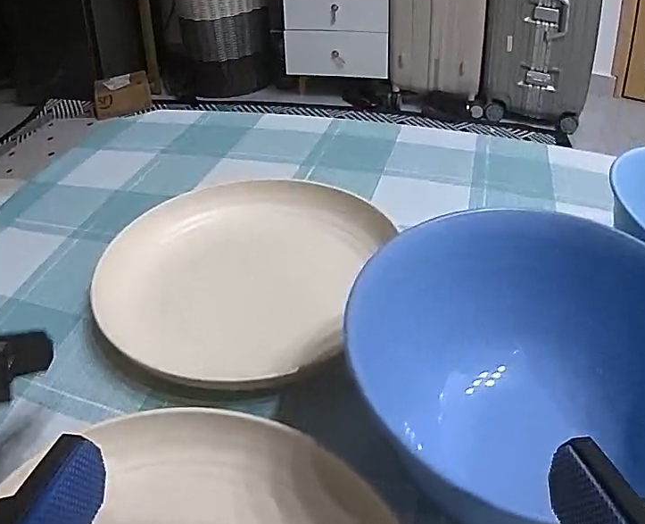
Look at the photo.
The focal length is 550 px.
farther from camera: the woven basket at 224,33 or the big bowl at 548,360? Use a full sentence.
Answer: Looking at the woven basket at 224,33 and the big bowl at 548,360, the one further back is the woven basket.
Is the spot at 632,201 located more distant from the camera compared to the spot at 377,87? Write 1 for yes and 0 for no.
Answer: 0
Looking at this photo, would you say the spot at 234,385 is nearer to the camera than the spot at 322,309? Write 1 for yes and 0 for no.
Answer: 1
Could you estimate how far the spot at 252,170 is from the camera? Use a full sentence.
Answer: Along the camera's viewing axis, the spot at 252,170 is 52.2 centimetres out.
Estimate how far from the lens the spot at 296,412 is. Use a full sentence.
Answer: The spot at 296,412 appears at a camera distance of 30.1 centimetres.
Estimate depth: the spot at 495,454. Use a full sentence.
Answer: From where the picture was taken, the spot at 495,454 is about 26.3 centimetres away.
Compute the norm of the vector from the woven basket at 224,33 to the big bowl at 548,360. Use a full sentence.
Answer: Measured in 3D, the distance from the woven basket at 224,33 to the big bowl at 548,360 is 198.2 centimetres.
